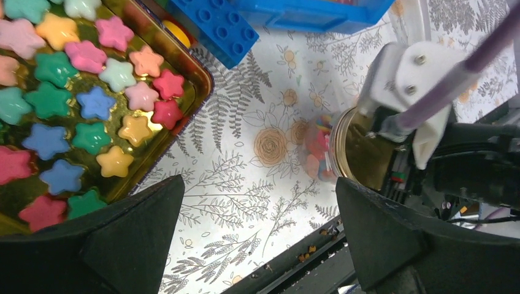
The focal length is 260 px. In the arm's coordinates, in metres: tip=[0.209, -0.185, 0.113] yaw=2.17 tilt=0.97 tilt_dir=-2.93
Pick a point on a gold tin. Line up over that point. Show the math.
Gold tin: at (22, 190)
Where the gripper would land: (202, 170)
Gap right in the picture ≈ -0.124 m
Gap up in the picture ≈ -0.008 m
Picture right, in the arm's axes = (cos(yaw), sin(yaw)) = (cos(2.17), sin(2.17)) = (-0.564, 0.826)
Picture up, in the arm's axes = (-sin(yaw), cos(yaw)) = (-0.826, -0.564)
Move = gap right · picture right + gap up · picture up = -0.124 · (-0.564, 0.826) + (-0.008) · (-0.826, -0.564) = (0.077, -0.098) m
Target = tip + move = (0.209, -0.185) + (0.077, -0.098) = (0.286, -0.283) m
Length of the move = √(0.077² + (-0.098)²) = 0.125 m
Lined up already (within 0.02 m)? 0.125 ≥ 0.02, so no
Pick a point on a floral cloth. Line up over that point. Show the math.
Floral cloth: at (255, 204)
Where the gripper would land: (202, 170)
Gap right in the picture ≈ 0.055 m
Gap up in the picture ≈ -0.037 m
Picture right, in the arm's axes = (cos(yaw), sin(yaw)) = (cos(2.17), sin(2.17)) = (-0.564, 0.826)
Picture up, in the arm's axes = (-sin(yaw), cos(yaw)) = (-0.826, -0.564)
Move = gap right · picture right + gap up · picture up = 0.055 · (-0.564, 0.826) + (-0.037) · (-0.826, -0.564) = (0.000, 0.066) m
Target = tip + move = (0.209, -0.185) + (0.000, 0.066) = (0.209, -0.119) m
Length of the move = √(0.000² + 0.066²) = 0.066 m
Lined up already (within 0.02 m)? 0.066 ≥ 0.02, so no
